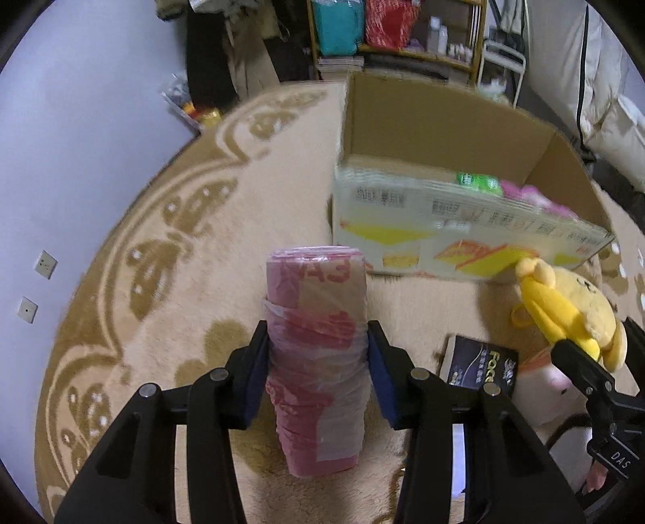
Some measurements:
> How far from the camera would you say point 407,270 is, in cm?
19.4 centimetres
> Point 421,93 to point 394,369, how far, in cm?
22.8 centimetres
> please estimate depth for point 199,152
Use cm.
34.1 centimetres
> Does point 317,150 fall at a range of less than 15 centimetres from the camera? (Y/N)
N
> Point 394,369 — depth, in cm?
8.2 centimetres
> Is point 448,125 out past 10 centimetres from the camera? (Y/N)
Y
